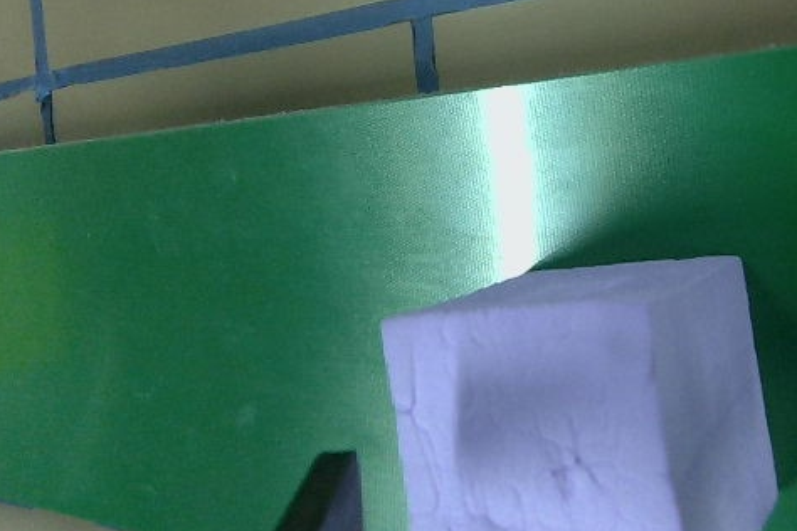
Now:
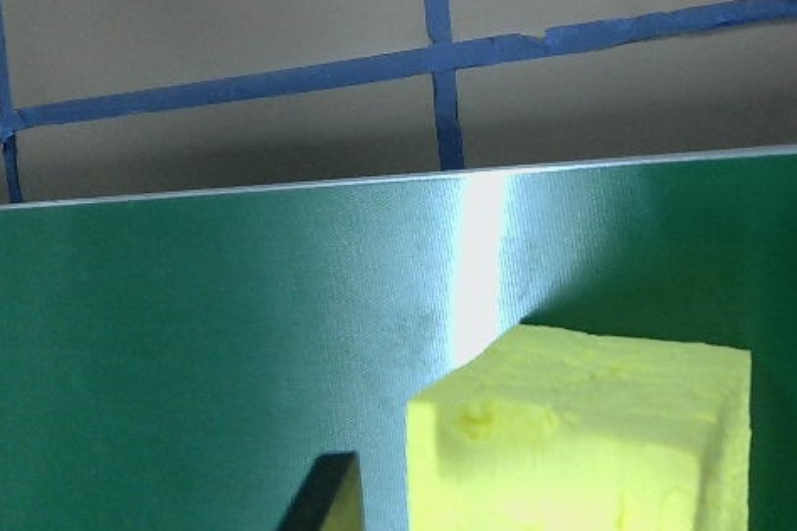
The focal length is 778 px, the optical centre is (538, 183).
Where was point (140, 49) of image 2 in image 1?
[156, 10]
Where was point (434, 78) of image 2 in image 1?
[413, 25]
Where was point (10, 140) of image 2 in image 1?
[47, 99]
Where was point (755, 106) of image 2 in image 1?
[711, 41]
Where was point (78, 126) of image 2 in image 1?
[104, 85]
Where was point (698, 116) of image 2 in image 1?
[657, 53]
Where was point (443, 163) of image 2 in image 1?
hidden
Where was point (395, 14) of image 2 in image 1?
out of view
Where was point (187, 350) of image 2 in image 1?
[174, 276]
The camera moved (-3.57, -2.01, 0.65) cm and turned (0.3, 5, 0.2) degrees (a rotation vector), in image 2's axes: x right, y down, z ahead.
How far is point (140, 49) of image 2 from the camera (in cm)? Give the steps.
In image 1: (156, 10)
Lens distortion: small
With the camera's turn undone = (156, 10) rotated by (-0.3, -5, -0.2) degrees = (68, 7)
Parallax in x = 68 - 140 = -72 px
Pixels from centre = 68 - 538 = -470 px
Depth = (focal length * move right - pixels from centre * move ahead) / parallax = (778 * (-3.57) - (-470) * 0.65) / (-72) = (-2777.46 - (-305.5)) / (-72) = -2471.96 / (-72) = 34.3 cm
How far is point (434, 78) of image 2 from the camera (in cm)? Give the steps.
In image 1: (413, 25)
Lens distortion: small
With the camera's turn undone = (413, 25) rotated by (-0.3, -5, -0.2) degrees = (342, 27)
Parallax in x = 342 - 434 = -92 px
Pixels from centre = 342 - 538 = -196 px
Depth = (focal length * move right - pixels from centre * move ahead) / parallax = (778 * (-3.57) - (-196) * 0.65) / (-92) = (-2777.46 - (-127.4)) / (-92) = -2650.06 / (-92) = 28.8 cm
